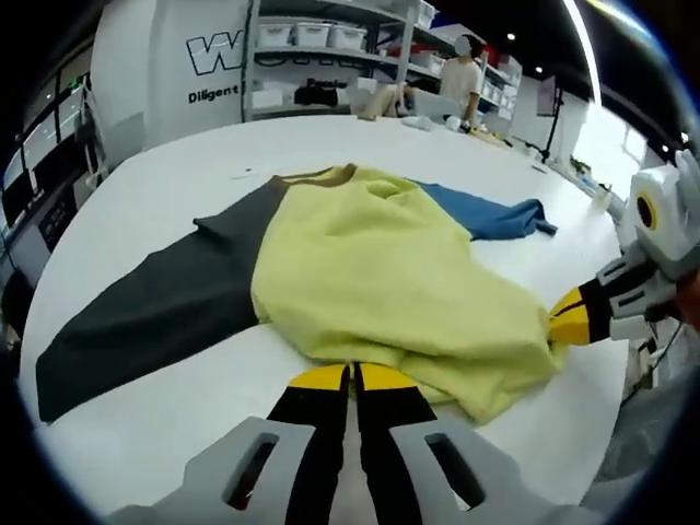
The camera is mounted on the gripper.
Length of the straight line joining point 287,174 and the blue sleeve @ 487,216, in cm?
30.9
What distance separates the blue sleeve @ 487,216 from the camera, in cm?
30.0
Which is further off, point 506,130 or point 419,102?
point 506,130
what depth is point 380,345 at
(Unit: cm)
12.2
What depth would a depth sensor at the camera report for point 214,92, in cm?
148.4
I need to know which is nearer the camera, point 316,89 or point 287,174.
point 287,174
